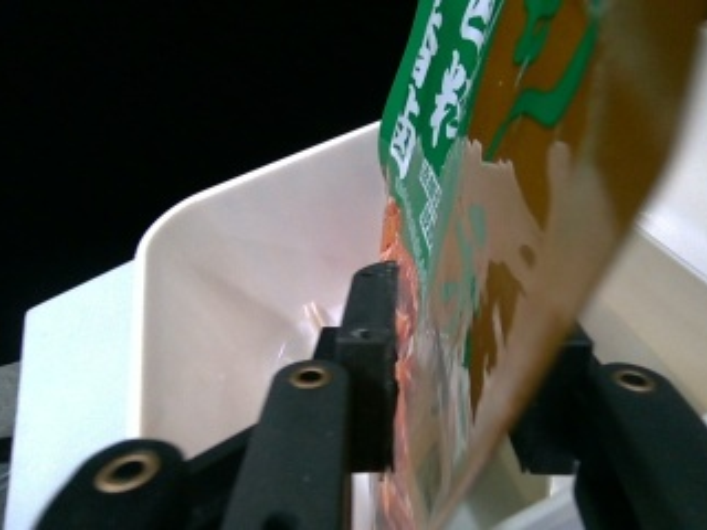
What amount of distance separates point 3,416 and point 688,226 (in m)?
1.434

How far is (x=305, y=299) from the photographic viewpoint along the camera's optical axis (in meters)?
0.236

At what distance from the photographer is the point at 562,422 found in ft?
0.240

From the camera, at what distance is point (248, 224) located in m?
0.202

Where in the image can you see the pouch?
(480, 288)

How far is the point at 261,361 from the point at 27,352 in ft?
0.548

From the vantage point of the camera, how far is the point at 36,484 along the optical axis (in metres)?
0.234

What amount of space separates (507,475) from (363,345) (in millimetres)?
127

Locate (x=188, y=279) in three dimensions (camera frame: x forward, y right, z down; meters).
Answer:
(0.193, -0.064, 0.006)

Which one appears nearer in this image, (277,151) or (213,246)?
(213,246)

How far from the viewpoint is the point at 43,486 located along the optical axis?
0.761 feet

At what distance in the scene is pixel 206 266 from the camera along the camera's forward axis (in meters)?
0.202

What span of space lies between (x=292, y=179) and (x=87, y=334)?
7.25 inches

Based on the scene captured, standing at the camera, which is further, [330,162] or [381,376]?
[330,162]

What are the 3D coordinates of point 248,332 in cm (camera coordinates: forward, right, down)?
(22.3, -4.7, 3.1)

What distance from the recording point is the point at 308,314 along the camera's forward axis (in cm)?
24.2

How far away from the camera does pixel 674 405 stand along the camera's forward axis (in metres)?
0.060

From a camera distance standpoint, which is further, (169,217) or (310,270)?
(310,270)
